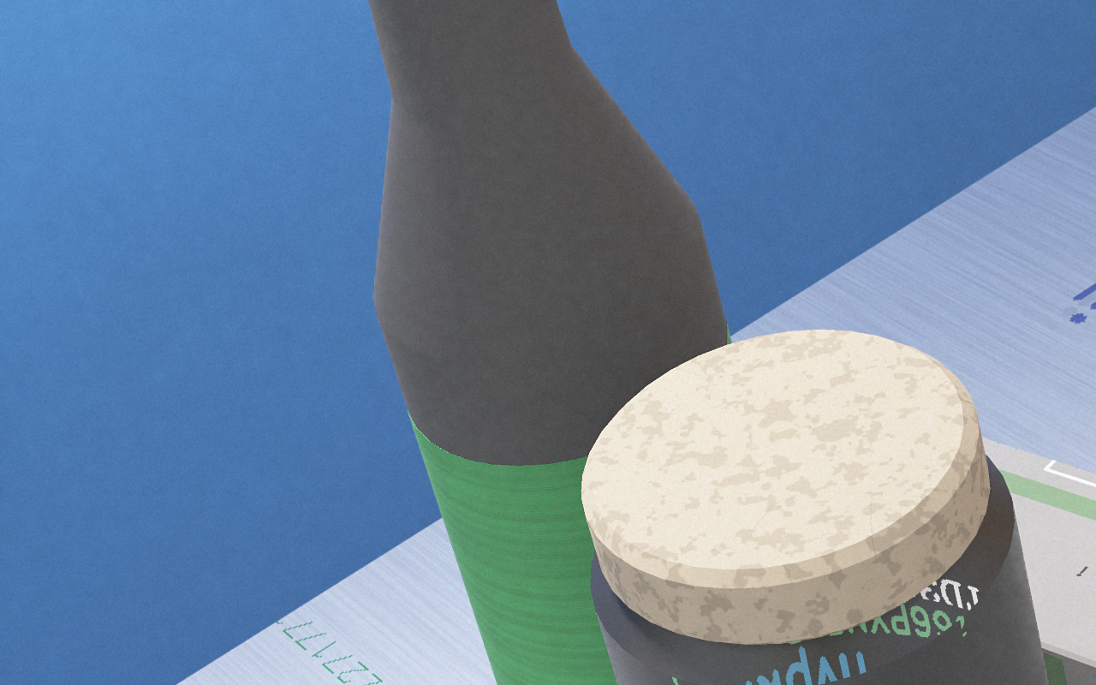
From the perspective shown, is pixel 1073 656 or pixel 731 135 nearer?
pixel 1073 656

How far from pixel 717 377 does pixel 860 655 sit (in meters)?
0.057

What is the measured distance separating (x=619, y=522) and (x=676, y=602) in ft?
0.054

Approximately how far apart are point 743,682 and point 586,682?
11.3 cm

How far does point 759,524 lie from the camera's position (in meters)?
0.497

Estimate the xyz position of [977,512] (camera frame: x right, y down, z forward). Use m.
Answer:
(0.065, 0.026, 0.504)

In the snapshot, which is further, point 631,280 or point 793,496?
point 631,280

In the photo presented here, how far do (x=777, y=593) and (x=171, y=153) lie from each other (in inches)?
15.72

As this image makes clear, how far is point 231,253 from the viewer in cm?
87.9

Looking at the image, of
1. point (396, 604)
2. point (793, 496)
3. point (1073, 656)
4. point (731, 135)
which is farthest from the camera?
point (731, 135)

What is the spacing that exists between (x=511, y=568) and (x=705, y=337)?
0.182 ft

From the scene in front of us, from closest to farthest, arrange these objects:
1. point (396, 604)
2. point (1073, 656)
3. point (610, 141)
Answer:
point (610, 141) < point (1073, 656) < point (396, 604)

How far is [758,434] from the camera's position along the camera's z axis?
1.690 feet

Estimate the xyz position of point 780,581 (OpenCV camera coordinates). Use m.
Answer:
(0.034, 0.035, 0.488)

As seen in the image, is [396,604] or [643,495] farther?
[396,604]

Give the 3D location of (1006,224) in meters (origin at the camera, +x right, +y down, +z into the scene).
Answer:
(0.112, -0.029, 0.806)

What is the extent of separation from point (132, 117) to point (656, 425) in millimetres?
352

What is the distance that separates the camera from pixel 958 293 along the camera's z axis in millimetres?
788

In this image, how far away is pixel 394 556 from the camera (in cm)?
75.7

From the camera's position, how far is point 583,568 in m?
0.592

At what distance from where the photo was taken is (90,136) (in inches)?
33.09

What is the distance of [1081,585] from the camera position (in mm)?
642

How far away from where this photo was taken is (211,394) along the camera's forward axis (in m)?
0.892
